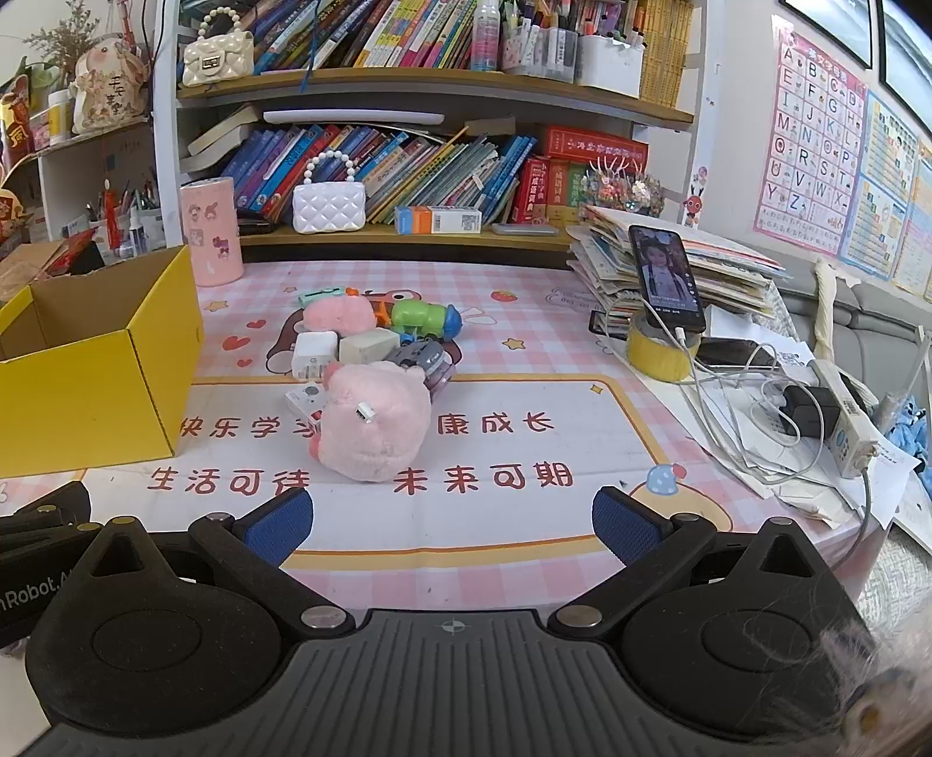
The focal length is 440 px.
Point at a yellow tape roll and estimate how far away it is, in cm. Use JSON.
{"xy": [664, 350], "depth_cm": 42.4}
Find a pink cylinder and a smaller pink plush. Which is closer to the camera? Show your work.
Pink cylinder: at (211, 230), depth ~ 53.9 cm
Smaller pink plush: at (339, 315), depth ~ 43.2 cm
Depths: 43.2 < 53.9
Closer to the camera: smaller pink plush
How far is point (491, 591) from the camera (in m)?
0.24
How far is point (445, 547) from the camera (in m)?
0.26
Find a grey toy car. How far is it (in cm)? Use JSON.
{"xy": [423, 358], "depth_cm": 35.5}
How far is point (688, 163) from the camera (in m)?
0.62
